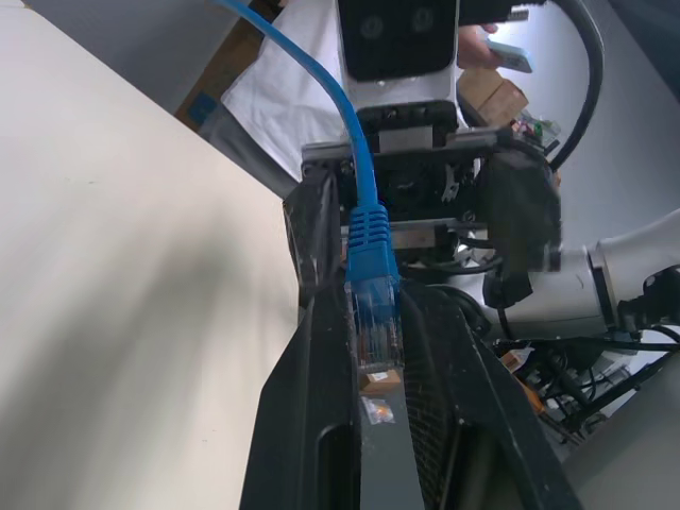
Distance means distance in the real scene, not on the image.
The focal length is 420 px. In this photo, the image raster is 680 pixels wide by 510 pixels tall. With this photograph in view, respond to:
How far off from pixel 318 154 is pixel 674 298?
245 mm

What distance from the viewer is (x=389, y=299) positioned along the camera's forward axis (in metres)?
0.091

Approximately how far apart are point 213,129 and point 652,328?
2.803 ft

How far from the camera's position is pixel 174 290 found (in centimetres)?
35.3

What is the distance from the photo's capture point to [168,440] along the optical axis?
0.254 meters

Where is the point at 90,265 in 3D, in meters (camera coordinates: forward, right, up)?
(0.309, -0.185, -0.006)

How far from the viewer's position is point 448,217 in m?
0.171

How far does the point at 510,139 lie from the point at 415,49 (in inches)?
1.89

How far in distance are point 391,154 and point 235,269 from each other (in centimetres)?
31.2

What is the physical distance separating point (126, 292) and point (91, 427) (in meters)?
0.112

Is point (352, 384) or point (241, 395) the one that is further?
point (241, 395)

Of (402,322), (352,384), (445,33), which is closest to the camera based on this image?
(352,384)

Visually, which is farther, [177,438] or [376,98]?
[177,438]

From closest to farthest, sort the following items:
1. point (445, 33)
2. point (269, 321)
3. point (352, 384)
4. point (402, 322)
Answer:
1. point (352, 384)
2. point (402, 322)
3. point (445, 33)
4. point (269, 321)

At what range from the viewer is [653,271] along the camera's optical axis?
0.861ft

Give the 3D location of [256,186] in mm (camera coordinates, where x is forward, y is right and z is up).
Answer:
(681, -136, 114)

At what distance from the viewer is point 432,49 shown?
14.9 cm

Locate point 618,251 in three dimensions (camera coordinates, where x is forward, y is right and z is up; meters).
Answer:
(0.278, 0.187, 0.004)

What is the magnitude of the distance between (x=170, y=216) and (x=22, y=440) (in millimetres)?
261

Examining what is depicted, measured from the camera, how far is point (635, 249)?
271 mm

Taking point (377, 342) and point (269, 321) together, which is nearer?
point (377, 342)

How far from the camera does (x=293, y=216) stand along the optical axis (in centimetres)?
12.3

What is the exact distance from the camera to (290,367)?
6.9cm
